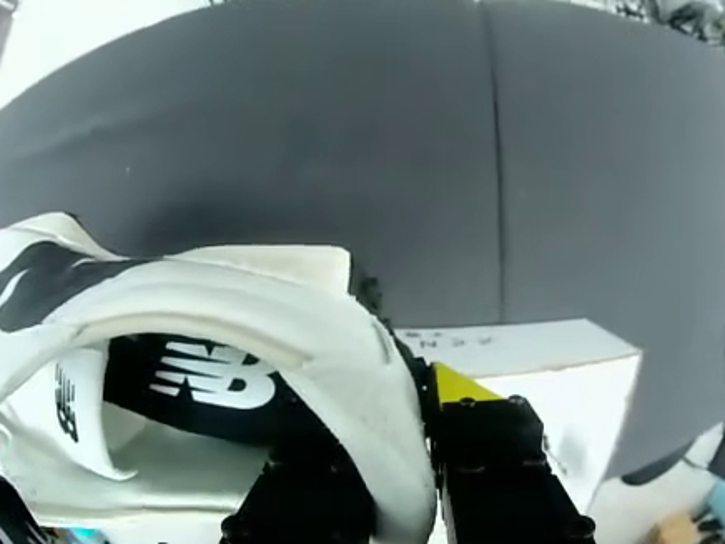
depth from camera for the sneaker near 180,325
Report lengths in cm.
About 8.4 centimetres.

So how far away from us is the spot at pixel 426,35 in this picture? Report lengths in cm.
It's about 28.9 centimetres away.

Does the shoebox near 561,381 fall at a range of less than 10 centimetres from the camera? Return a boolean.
False

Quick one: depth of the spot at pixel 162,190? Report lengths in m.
That's 0.334 metres.

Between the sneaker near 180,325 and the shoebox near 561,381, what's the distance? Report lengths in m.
roughly 0.283 metres

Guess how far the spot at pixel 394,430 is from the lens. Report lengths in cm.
About 7.9 centimetres.

